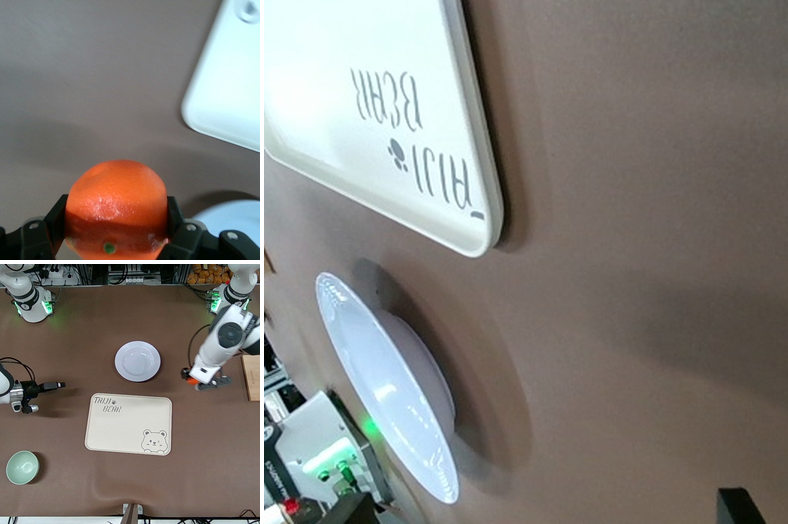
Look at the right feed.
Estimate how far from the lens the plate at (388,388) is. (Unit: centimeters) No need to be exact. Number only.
55
